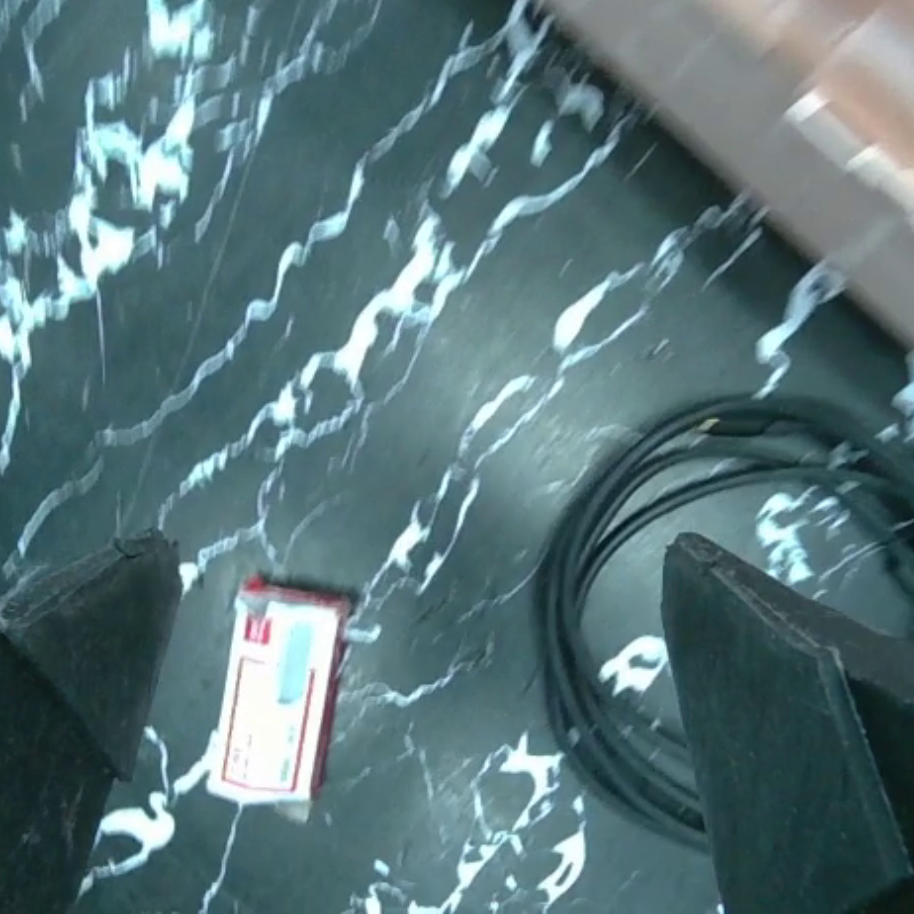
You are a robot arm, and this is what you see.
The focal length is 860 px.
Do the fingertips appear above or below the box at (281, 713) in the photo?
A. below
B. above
B.
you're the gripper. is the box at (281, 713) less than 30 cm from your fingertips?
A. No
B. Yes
B.
